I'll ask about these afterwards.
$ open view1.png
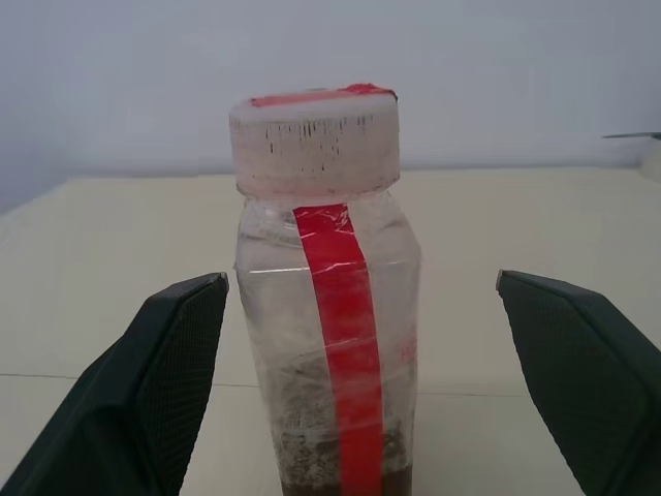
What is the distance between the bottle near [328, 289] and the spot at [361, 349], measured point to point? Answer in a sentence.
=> I get 0.9 inches.
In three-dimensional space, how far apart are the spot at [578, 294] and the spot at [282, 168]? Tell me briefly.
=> About 2.4 inches apart.
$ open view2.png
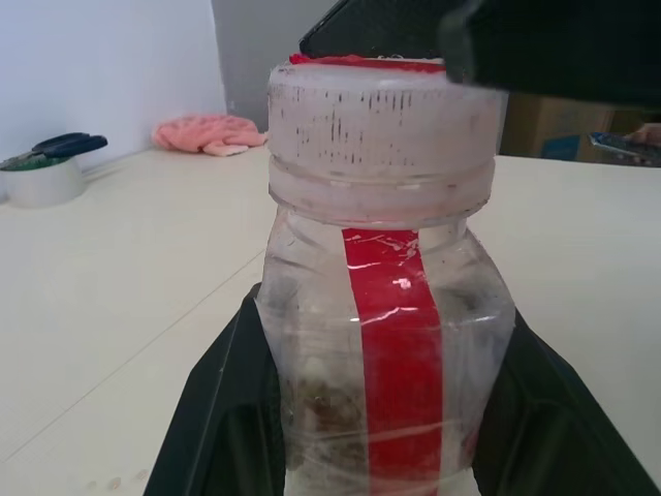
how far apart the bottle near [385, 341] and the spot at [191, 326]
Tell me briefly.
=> Best guess: 10.0 inches.
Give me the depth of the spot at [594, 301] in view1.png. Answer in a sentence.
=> It's about 2.9 inches away.
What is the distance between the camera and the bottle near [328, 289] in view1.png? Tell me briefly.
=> Around 3.0 inches.
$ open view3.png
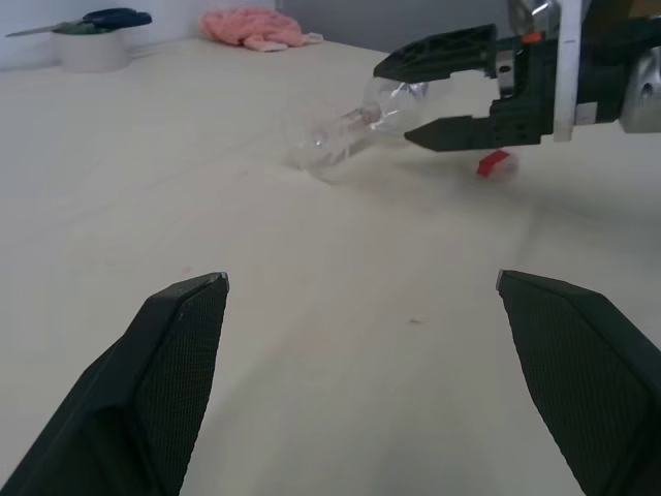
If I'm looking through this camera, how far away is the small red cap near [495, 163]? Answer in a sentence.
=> It's roughly 13.8 inches from the lens.
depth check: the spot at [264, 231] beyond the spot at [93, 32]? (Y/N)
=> N.
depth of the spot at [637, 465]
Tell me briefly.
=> 2.4 inches, roughly.
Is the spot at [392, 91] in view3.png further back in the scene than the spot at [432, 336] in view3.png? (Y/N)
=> Y.
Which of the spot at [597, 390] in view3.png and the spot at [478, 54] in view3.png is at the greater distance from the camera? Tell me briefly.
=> Farther: the spot at [478, 54] in view3.png
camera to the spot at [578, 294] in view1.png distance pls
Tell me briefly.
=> Looks like 3.0 inches.
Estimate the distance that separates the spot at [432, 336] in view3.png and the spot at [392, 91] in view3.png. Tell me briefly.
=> Roughly 7.6 inches in a straight line.
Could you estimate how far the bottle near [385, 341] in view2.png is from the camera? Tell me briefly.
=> 2.3 inches or so.
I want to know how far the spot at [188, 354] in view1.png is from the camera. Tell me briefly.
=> Roughly 2.9 inches from the viewpoint.
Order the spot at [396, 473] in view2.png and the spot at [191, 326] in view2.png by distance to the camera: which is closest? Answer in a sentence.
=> The spot at [396, 473] in view2.png sits closer.
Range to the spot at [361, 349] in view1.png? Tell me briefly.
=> Around 3.6 inches.
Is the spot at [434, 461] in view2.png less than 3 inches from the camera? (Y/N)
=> Y.
